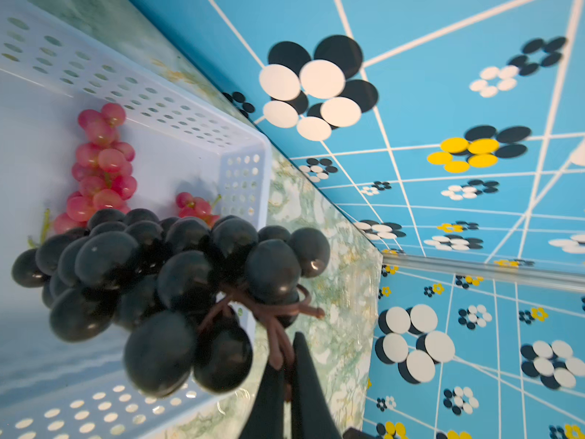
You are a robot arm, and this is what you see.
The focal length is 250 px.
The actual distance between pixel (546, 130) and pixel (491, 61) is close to 132 mm.
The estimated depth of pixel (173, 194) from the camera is 278 mm.
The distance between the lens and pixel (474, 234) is 617 mm.
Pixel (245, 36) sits 265 mm from the camera.
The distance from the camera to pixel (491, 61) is 237 mm.
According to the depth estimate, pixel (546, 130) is 296 mm from the camera.
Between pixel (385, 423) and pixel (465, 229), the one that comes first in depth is pixel (465, 229).
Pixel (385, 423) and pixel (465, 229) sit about 617 mm from each other.
